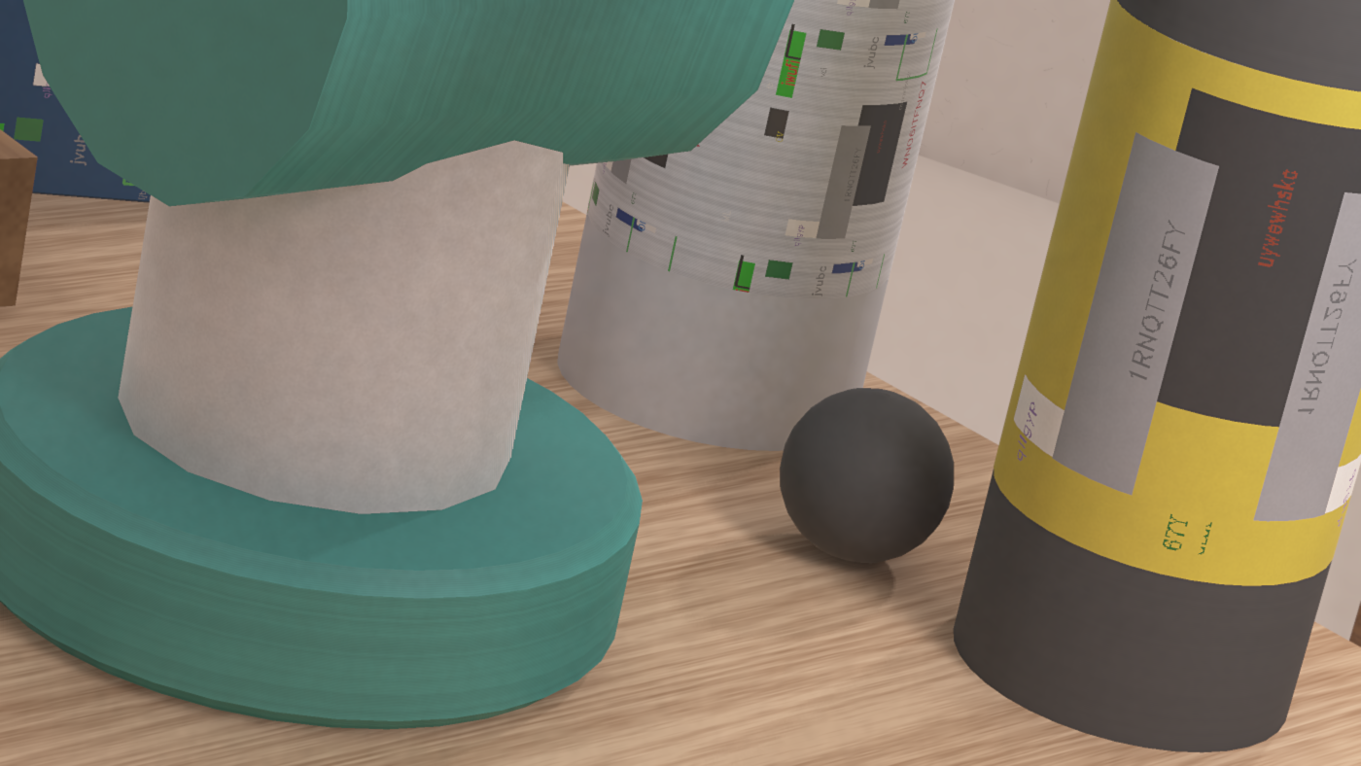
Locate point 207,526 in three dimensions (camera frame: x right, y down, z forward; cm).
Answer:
(-9.2, 2.8, 76.1)

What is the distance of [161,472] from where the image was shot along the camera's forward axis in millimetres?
780

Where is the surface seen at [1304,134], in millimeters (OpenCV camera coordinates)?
(125, -50, 787)

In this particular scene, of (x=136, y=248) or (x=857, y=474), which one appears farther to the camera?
(x=136, y=248)

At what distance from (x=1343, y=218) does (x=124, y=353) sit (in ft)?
0.841

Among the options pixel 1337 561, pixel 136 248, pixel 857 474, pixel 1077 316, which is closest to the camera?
pixel 1077 316

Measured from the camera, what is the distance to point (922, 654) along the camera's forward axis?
2.815ft

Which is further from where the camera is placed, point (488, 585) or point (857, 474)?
point (857, 474)

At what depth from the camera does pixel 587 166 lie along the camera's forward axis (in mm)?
3853

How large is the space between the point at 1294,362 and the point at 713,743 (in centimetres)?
14.2

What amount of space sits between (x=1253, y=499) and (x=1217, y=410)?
0.073 ft

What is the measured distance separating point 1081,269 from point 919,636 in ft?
0.321

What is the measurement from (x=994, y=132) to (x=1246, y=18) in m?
3.292

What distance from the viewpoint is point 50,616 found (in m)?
0.773

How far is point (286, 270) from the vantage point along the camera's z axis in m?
0.763

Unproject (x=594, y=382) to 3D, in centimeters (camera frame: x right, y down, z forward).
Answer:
(-2.1, 0.0, 95.4)

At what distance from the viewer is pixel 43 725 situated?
748 mm

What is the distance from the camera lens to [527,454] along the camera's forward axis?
82.6 centimetres

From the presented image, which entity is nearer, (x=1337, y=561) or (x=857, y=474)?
(x=857, y=474)

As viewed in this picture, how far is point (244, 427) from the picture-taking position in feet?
2.545

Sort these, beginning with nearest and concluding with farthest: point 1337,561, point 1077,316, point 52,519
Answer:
point 52,519, point 1077,316, point 1337,561

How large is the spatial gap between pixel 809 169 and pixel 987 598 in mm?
125

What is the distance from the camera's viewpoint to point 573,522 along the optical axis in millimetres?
798
